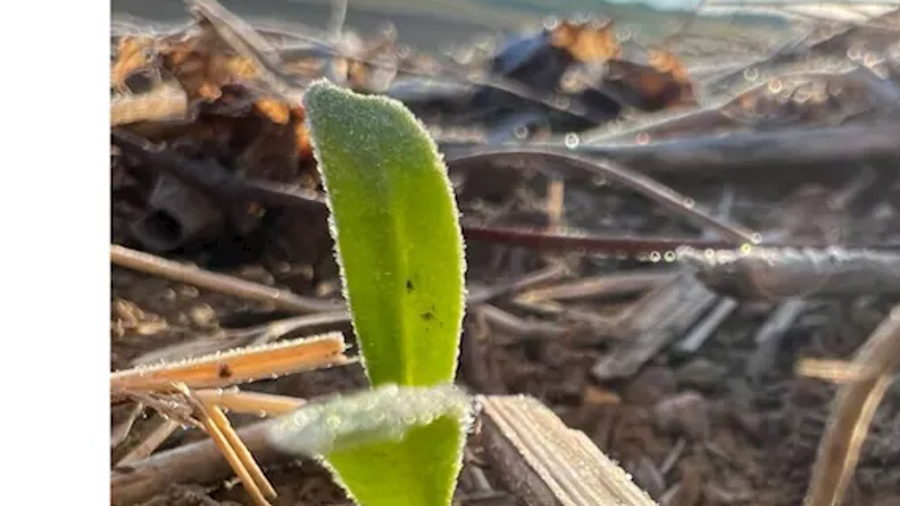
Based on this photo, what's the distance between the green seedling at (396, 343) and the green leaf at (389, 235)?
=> Just about 1 cm.
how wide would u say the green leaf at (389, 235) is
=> I'd say 1 cm.
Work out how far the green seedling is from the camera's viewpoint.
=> About 14 cm.
